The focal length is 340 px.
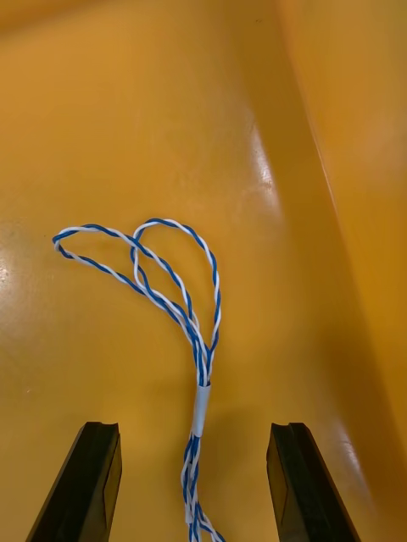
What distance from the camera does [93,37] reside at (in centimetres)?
11.1

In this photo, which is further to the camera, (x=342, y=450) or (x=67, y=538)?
(x=342, y=450)

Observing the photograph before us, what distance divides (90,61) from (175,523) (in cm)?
17.1

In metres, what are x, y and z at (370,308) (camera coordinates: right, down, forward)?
(0.062, 0.014, 0.118)

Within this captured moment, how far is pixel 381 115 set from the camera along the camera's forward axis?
0.285 ft

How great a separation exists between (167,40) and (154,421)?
13.4 centimetres

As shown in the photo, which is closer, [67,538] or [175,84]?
[67,538]

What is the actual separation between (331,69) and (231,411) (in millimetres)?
118

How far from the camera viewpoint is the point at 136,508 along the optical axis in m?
0.125

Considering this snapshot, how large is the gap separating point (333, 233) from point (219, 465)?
9.6 cm

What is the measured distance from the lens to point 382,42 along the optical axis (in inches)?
3.13

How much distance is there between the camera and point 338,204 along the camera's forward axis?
0.383ft

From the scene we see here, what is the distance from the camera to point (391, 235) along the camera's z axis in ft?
0.319

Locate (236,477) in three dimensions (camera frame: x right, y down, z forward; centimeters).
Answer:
(1.5, 7.8, 12.6)

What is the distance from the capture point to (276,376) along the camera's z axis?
12.3 centimetres

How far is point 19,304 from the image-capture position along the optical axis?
0.117m
